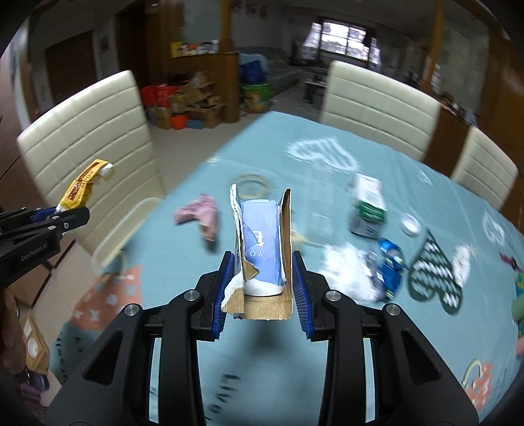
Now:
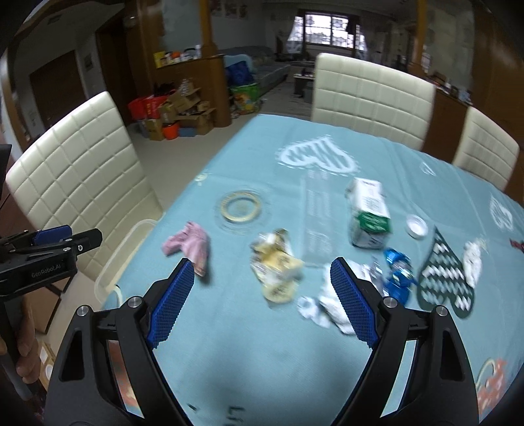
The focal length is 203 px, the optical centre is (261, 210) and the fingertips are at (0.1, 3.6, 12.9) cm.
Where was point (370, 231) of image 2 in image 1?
[367, 219]
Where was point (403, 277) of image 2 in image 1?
[396, 262]
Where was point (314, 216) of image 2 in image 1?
[318, 201]
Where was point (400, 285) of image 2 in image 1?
[393, 268]
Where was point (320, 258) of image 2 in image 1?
[321, 237]
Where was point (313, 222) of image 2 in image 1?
[316, 206]
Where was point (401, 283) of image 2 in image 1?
[394, 266]
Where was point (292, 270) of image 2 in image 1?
[295, 245]
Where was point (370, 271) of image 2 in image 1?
[365, 256]
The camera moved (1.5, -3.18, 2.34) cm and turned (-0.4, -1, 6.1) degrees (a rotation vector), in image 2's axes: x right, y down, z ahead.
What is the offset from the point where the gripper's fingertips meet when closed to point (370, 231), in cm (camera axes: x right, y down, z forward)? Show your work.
In image 1: (367, 219)
Lens distortion: too large to triangulate
Depth by eye: about 22.0 cm
Right of the camera: about 13.2 cm
Down from the camera: about 2.5 cm
Offset = (right, down, depth) - fingertips = (13.2, 2.5, 22.0) - (0.1, 3.6, 12.9) = (13.1, -1.1, 9.1) cm
Between the fingers? no
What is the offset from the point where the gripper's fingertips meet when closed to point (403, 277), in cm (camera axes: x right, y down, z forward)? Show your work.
In image 1: (396, 262)
Lens distortion: too large to triangulate
Depth by eye: about 17.9 cm
Right of the camera: about 16.1 cm
Down from the camera: about 7.6 cm
Offset = (right, down, depth) - fingertips = (16.1, 7.6, 17.9) - (0.1, 3.6, 12.9) = (16.0, 4.0, 5.0) cm
Between the fingers? no
